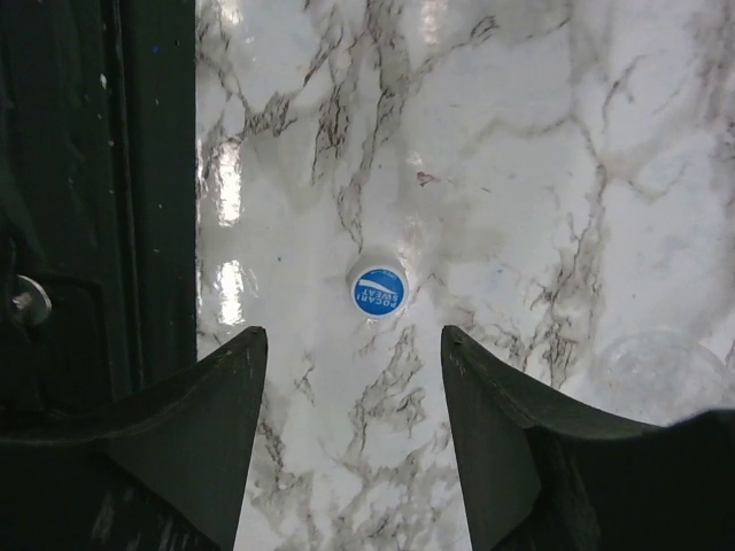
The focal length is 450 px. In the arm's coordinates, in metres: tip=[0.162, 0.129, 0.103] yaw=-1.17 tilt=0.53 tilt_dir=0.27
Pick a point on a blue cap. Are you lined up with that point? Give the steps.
Blue cap: at (379, 290)
Going straight down, the gripper lands at: (345, 258)
Gap right in the image: about 0.016 m
Gap up in the image: about -0.012 m
Image right, in the arm's axes = (cos(yaw), sin(yaw)) = (cos(-1.17), sin(-1.17)) = (0.390, -0.921)
Image up, in the arm's axes = (-sin(yaw), cos(yaw)) = (0.921, 0.390)
Move = gap right * image right + gap up * image up = 0.016 * (0.390, -0.921) + (-0.012) * (0.921, 0.390) = (-0.005, -0.019) m
Goal = tip + move = (0.162, 0.129) + (-0.005, -0.019) = (0.157, 0.110) m
Length of the move = sqrt((-0.005)^2 + (-0.019)^2) = 0.01965 m
Lined up (within 0.02 m)? 0.01965 < 0.02, so yes
